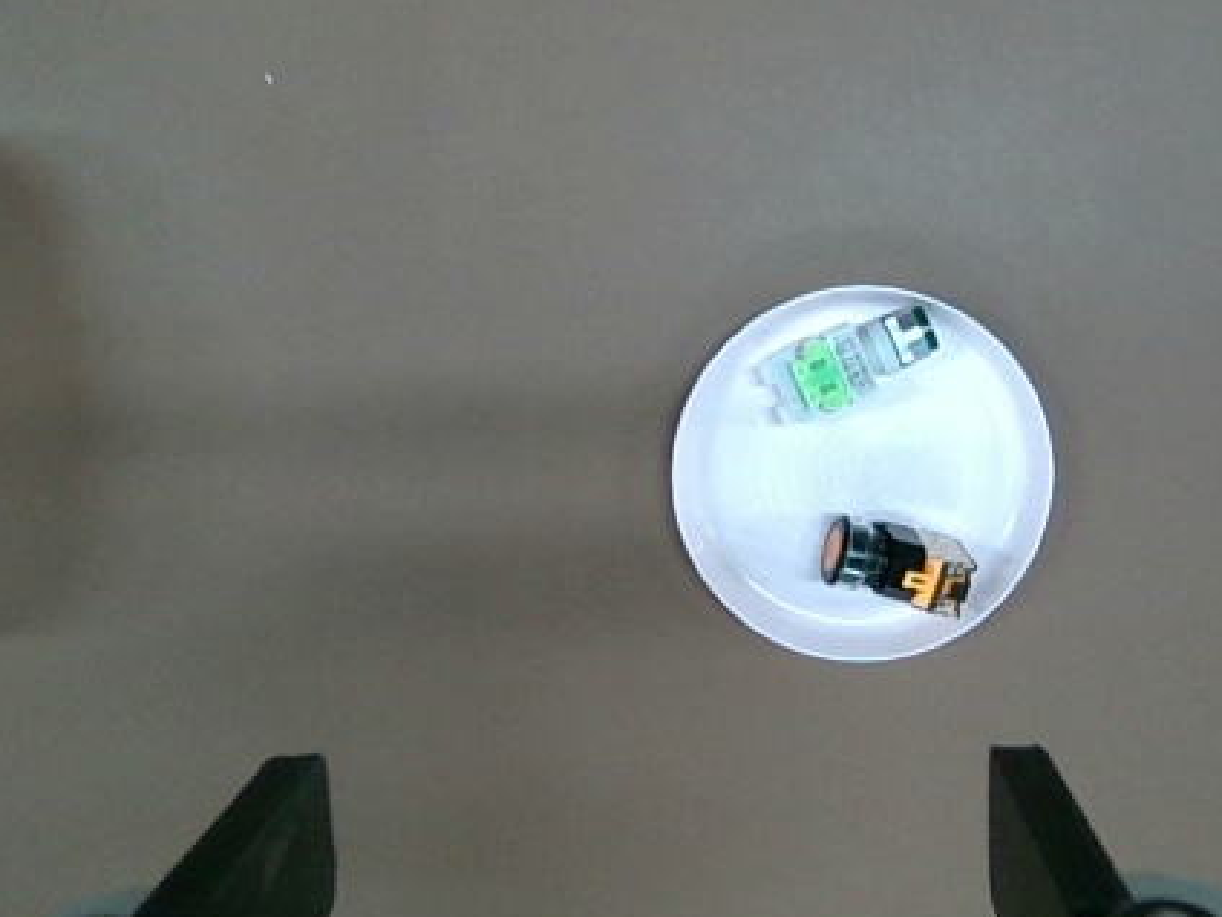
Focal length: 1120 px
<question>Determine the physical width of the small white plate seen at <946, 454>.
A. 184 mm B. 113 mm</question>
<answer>A. 184 mm</answer>
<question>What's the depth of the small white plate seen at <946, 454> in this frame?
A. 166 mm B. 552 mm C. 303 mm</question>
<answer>B. 552 mm</answer>
